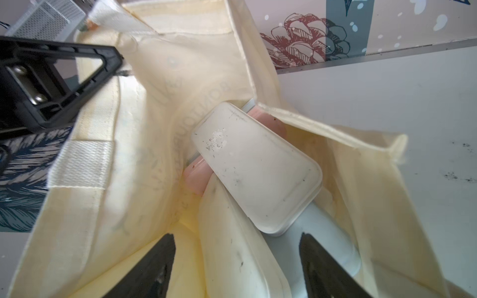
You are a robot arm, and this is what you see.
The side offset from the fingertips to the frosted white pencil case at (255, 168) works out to 0.8 in right.
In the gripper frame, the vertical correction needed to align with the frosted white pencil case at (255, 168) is 0.9 in down.
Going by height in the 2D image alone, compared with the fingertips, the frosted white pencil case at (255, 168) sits higher.
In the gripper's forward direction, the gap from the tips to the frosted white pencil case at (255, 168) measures 4.2 in.
